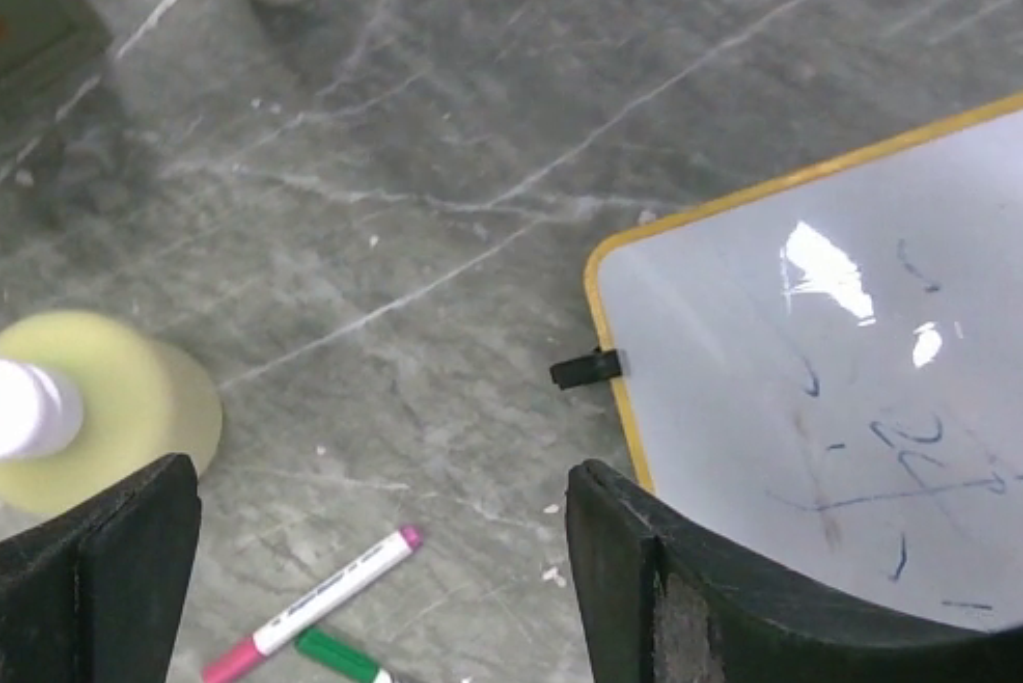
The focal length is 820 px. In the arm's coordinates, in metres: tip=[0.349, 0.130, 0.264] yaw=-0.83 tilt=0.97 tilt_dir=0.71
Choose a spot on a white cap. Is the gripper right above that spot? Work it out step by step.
White cap: at (5, 410)
Where the gripper would land: (386, 450)
Gap right in the image ≈ -0.112 m
Gap up in the image ≈ 0.013 m
Image right, in the arm's axes = (cos(yaw), sin(yaw)) = (cos(-0.83), sin(-0.83)) = (0.675, -0.738)
Image up, in the arm's axes = (-sin(yaw), cos(yaw)) = (0.738, 0.675)
Move = gap right × image right + gap up × image up = -0.112 × (0.675, -0.738) + 0.013 × (0.738, 0.675) = (-0.066, 0.091) m
New position = tip + move = (0.349, 0.130) + (-0.066, 0.091) = (0.283, 0.221) m
Length of the move = √((-0.066)² + 0.091²) = 0.112 m
Lined up (within 0.02 m)? 0.112 ≥ 0.02, so no
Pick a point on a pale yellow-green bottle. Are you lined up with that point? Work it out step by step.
Pale yellow-green bottle: at (63, 405)
Where the gripper would land: (386, 450)
Gap right in the image ≈ -0.101 m
Gap up in the image ≈ 0.015 m
Image right, in the arm's axes = (cos(yaw), sin(yaw)) = (cos(-0.83), sin(-0.83)) = (0.675, -0.738)
Image up, in the arm's axes = (-sin(yaw), cos(yaw)) = (0.738, 0.675)
Move = gap right × image right + gap up × image up = -0.101 × (0.675, -0.738) + 0.015 × (0.738, 0.675) = (-0.057, 0.085) m
New position = tip + move = (0.349, 0.130) + (-0.057, 0.085) = (0.292, 0.215) m
Length of the move = √((-0.057)² + 0.085²) = 0.102 m
Lined up (within 0.02 m)? 0.102 ≥ 0.02, so no
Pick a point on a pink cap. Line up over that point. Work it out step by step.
Pink cap: at (243, 654)
Where the gripper would land: (386, 450)
Gap right in the image ≈ -0.066 m
Gap up in the image ≈ -0.096 m
Image right, in the arm's axes = (cos(yaw), sin(yaw)) = (cos(-0.83), sin(-0.83)) = (0.675, -0.738)
Image up, in the arm's axes = (-sin(yaw), cos(yaw)) = (0.738, 0.675)
Move = gap right × image right + gap up × image up = -0.066 × (0.675, -0.738) + (-0.096) × (0.738, 0.675) = (-0.115, -0.016) m
New position = tip + move = (0.349, 0.130) + (-0.115, -0.016) = (0.234, 0.114) m
Length of the move = √((-0.115)² + (-0.016)²) = 0.116 m
Lined up to begin with (within 0.02 m)? 0.116 ≥ 0.02, so no
